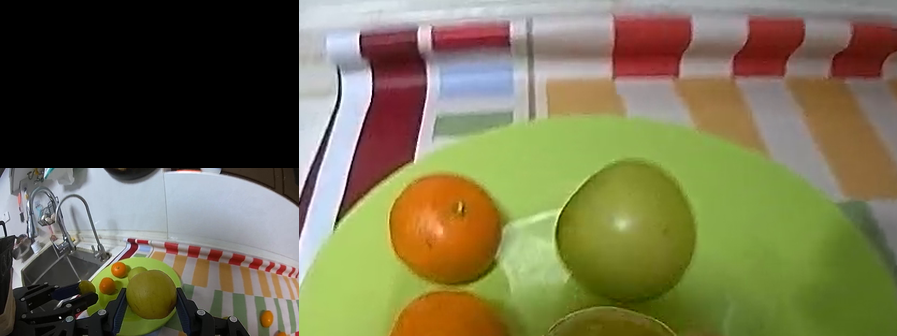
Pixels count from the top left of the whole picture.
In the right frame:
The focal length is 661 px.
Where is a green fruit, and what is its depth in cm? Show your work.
Position in the image: (625, 231)
Opposite edges: (579, 285), (678, 184)
Size in pixels = sqrt((678 - 579)^2 + (285 - 184)^2) = 141 px
Actual size ≈ 5.0 cm
Distance from the camera = focal length * actual size / size in pixels = 661 * 5.0 / 141 = 23.4 cm
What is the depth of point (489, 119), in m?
0.339
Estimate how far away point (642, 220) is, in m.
0.222
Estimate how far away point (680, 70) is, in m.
0.370
